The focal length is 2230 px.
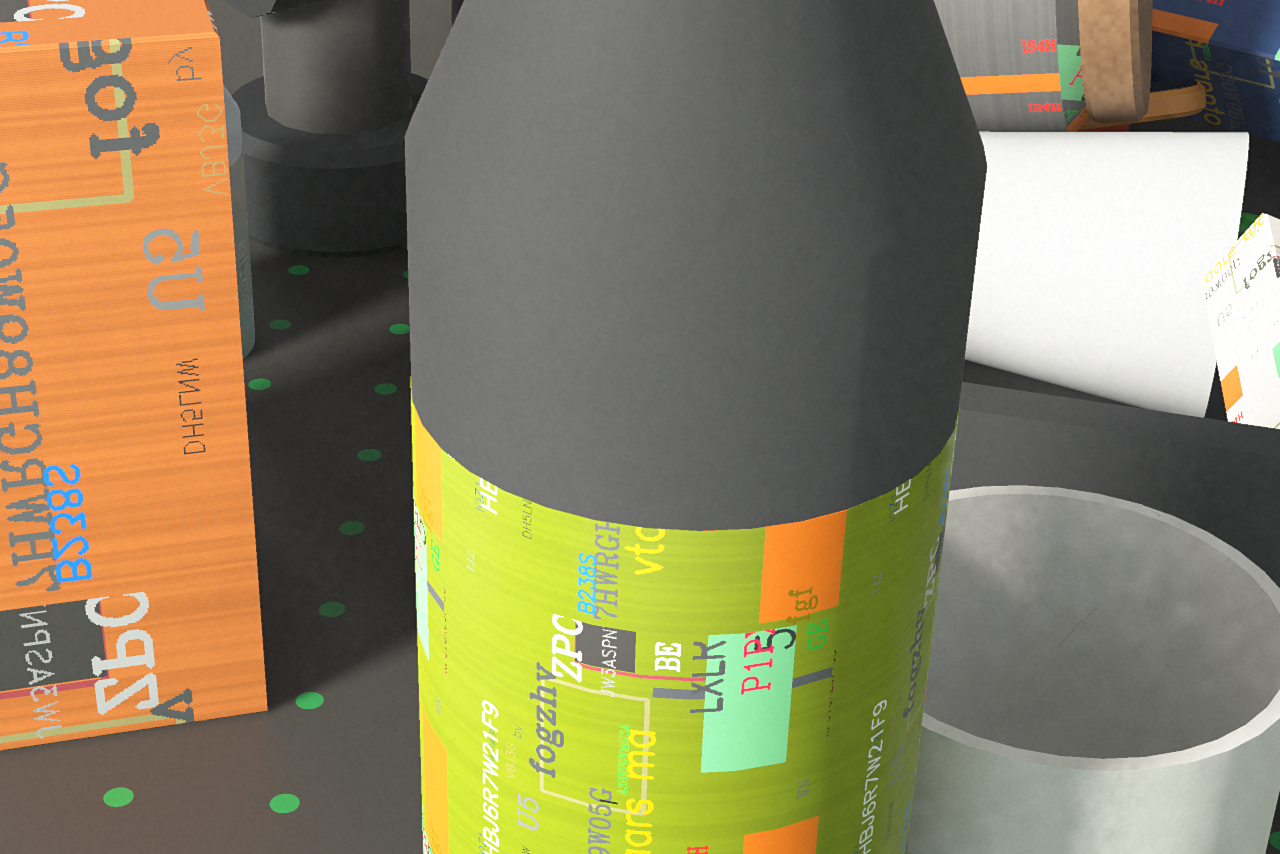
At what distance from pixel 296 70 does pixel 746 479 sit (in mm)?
413

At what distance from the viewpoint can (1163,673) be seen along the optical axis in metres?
0.43

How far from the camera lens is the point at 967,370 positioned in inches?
24.31

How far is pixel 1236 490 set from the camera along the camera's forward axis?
1.475ft

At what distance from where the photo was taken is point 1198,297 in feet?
1.81

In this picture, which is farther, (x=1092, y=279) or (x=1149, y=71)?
(x=1149, y=71)

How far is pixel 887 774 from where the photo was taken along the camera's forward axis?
318mm

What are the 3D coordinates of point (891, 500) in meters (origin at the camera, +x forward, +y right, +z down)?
(0.289, 0.033, 0.009)

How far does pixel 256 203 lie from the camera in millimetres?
666

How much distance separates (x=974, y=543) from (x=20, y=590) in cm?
19.1

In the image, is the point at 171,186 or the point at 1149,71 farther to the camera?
the point at 1149,71

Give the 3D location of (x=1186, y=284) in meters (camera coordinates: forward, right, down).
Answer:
(0.551, 0.135, -0.035)

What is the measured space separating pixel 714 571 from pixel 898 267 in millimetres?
45

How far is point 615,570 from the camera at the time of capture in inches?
11.15

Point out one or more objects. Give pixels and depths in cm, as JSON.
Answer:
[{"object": "mug", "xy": [1095, 677], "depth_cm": 44.2}]

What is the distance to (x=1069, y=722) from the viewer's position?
45.0 centimetres

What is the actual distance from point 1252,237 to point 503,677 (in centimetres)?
29.2

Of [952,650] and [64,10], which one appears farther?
[952,650]
